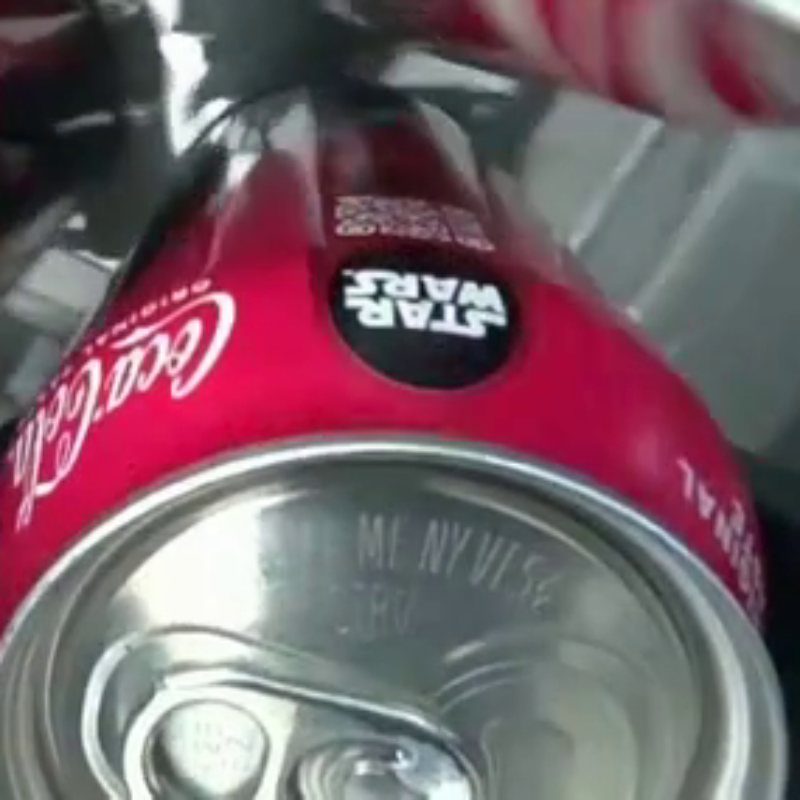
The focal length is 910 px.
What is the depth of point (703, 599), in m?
0.06
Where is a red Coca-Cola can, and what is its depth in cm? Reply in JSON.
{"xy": [369, 557], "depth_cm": 5.2}
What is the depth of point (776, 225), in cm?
18.4
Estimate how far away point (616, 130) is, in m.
0.18
